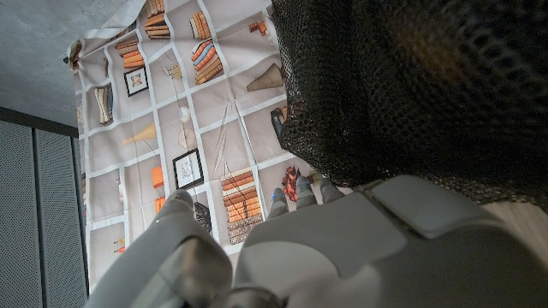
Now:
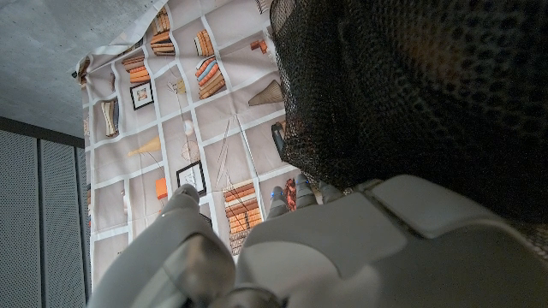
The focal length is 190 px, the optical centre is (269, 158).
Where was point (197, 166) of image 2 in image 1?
[194, 154]
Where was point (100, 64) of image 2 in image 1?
[92, 49]
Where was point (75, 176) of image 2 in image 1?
[73, 167]
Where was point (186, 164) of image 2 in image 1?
[182, 152]
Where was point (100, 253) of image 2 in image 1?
[96, 242]
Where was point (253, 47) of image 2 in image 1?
[251, 29]
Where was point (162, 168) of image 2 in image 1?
[158, 156]
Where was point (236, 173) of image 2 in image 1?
[234, 161]
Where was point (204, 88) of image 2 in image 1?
[200, 73]
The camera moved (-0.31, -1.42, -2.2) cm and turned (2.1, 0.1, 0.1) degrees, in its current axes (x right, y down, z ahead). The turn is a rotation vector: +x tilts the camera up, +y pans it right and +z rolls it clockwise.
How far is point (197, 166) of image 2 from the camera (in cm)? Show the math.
Same point in image 1: (194, 154)
Lens distortion: small
With the camera's turn undone = (194, 154) rotated by (-2.1, -0.1, -0.1) degrees = (194, 161)
Disparity in y = 161 - 166 = -5 px, too small to triangulate
Estimated depth: about 64.6 cm
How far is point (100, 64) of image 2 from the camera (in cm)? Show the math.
Same point in image 1: (92, 49)
Lens distortion: small, but non-square pixels can throw off triangulation
Estimated depth: about 86.6 cm
